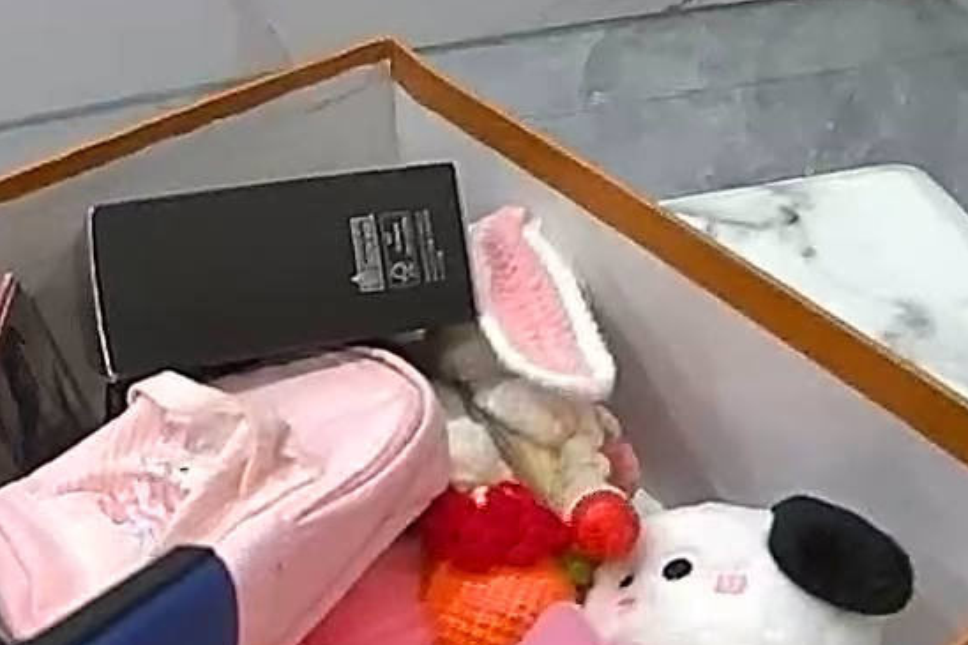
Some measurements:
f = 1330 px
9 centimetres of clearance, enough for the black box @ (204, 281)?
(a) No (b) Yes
b
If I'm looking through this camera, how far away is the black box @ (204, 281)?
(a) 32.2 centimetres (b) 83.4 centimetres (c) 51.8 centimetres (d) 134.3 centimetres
a
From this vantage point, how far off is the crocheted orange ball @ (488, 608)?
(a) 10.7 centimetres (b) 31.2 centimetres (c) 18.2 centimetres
b
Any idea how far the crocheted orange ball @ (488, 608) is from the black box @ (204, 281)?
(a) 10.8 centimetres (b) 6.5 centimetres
a
